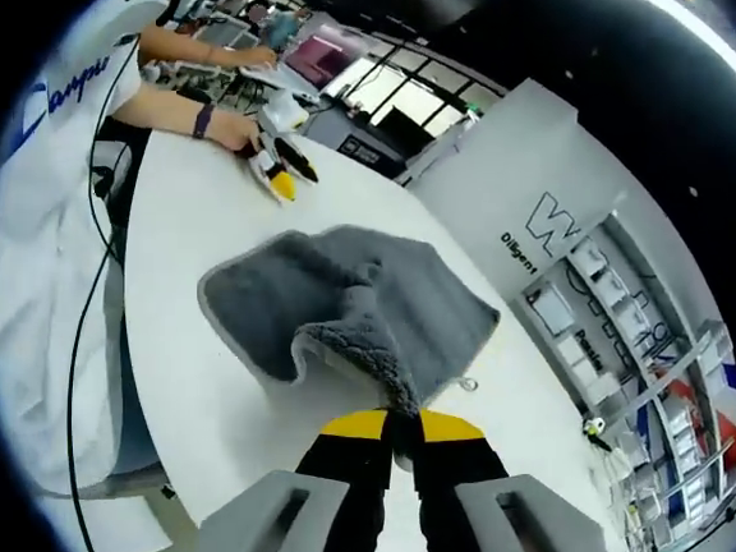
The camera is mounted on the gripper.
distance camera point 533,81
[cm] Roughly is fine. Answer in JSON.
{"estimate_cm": 200}
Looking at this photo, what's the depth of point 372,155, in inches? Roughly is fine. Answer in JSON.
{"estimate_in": 97}
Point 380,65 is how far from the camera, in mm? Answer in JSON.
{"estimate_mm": 4082}
